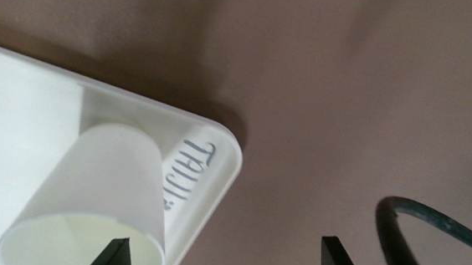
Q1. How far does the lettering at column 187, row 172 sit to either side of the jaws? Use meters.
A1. With respect to the gripper tips, the lateral displacement of the lettering at column 187, row 172 is 0.033 meters left.

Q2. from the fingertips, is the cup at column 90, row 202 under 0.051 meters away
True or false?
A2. false

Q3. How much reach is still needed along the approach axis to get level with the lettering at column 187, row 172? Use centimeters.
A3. The lettering at column 187, row 172 lies ahead of the gripper tips, along the gripper axis, by 8.2 centimeters.

